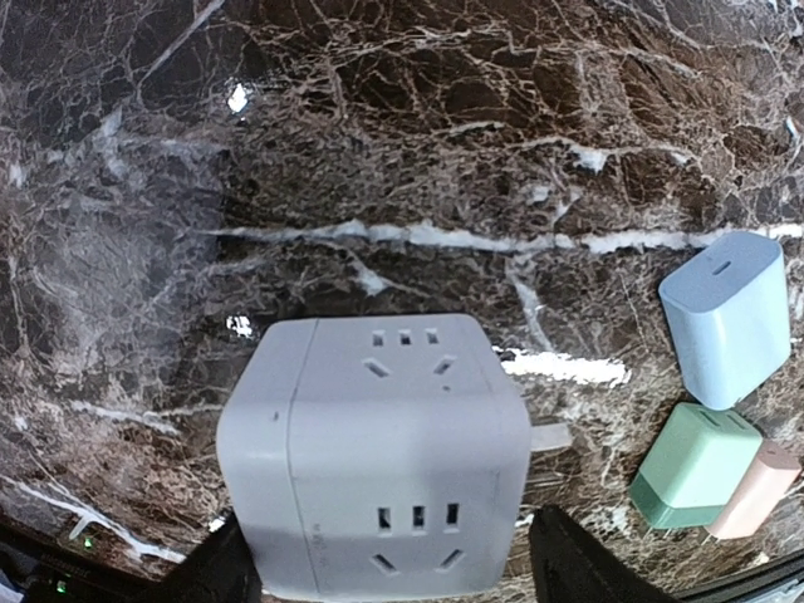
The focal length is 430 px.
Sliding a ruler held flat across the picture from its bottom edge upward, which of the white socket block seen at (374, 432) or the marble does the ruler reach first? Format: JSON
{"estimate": "the white socket block"}

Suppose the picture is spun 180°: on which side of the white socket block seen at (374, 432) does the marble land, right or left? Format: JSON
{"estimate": "right"}

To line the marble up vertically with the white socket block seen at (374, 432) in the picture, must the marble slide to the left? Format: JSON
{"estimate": "no"}

